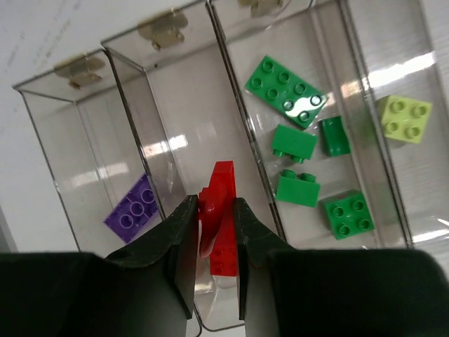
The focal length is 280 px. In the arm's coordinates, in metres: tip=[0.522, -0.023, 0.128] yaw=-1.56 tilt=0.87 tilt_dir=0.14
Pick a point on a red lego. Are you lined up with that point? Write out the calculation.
Red lego: at (223, 232)
Spot straight below the gripper: (215, 202)
Offset right in the image ≈ 0.005 m
Offset up in the image ≈ -0.016 m
Image right, in the arm's axes = (cos(yaw), sin(yaw)) = (cos(-1.56), sin(-1.56)) = (0.011, -1.000)
Image up, in the arm's axes = (-sin(yaw), cos(yaw)) = (1.000, 0.011)
Move = offset right × image right + offset up × image up = 0.005 × (0.011, -1.000) + (-0.016) × (1.000, 0.011) = (-0.016, -0.005) m
Goal = tip + move = (0.522, -0.023) + (-0.016, -0.005) = (0.506, -0.028) m
Distance to move = √((-0.016)² + (-0.005)²) = 0.017 m
Lined up (within 0.02 m)? 0.017 < 0.02, so yes
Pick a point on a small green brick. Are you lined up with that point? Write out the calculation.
Small green brick: at (273, 83)
Spot straight below the gripper: (215, 202)
Offset right in the image ≈ 0.033 m
Offset up in the image ≈ 0.086 m
Image right, in the arm's axes = (cos(yaw), sin(yaw)) = (cos(-1.56), sin(-1.56)) = (0.011, -1.000)
Image up, in the arm's axes = (-sin(yaw), cos(yaw)) = (1.000, 0.011)
Move = offset right × image right + offset up × image up = 0.033 × (0.011, -1.000) + 0.086 × (1.000, 0.011) = (0.086, -0.032) m
Goal = tip + move = (0.522, -0.023) + (0.086, -0.032) = (0.608, -0.055) m
Distance to move = √(0.086² + (-0.032)²) = 0.092 m
Lined up (within 0.02 m)? 0.092 ≥ 0.02, so no
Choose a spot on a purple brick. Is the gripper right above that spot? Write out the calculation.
Purple brick: at (137, 207)
Spot straight below the gripper: (215, 202)
Offset right in the image ≈ -0.087 m
Offset up in the image ≈ -0.018 m
Image right, in the arm's axes = (cos(yaw), sin(yaw)) = (cos(-1.56), sin(-1.56)) = (0.011, -1.000)
Image up, in the arm's axes = (-sin(yaw), cos(yaw)) = (1.000, 0.011)
Move = offset right × image right + offset up × image up = -0.087 × (0.011, -1.000) + (-0.018) × (1.000, 0.011) = (-0.019, 0.087) m
Goal = tip + move = (0.522, -0.023) + (-0.019, 0.087) = (0.503, 0.064) m
Distance to move = √((-0.019)² + 0.087²) = 0.089 m
Lined up (within 0.02 m)? 0.089 ≥ 0.02, so no
